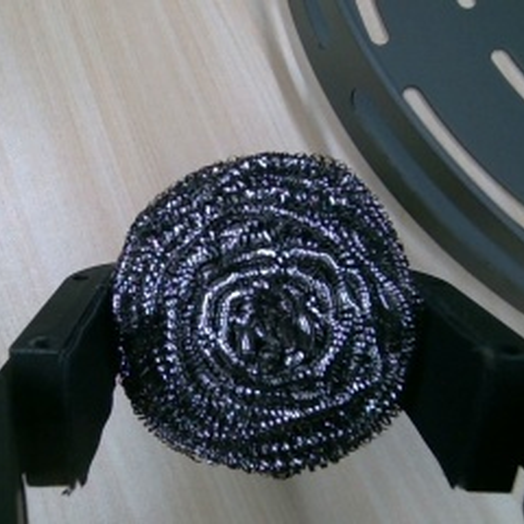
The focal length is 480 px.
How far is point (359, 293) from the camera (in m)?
0.073
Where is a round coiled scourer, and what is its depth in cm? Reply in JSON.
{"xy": [265, 295], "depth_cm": 7.1}
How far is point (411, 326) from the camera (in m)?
0.079
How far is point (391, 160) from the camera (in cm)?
17.1
